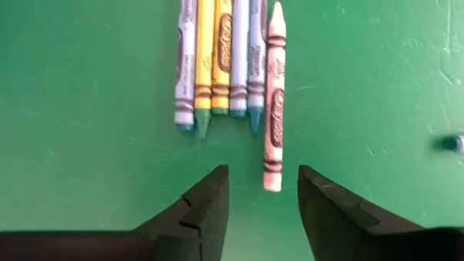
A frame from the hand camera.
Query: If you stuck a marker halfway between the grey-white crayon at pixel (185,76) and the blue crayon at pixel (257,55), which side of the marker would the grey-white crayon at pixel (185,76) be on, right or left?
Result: Left.
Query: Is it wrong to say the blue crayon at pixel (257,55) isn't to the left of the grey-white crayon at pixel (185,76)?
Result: No.
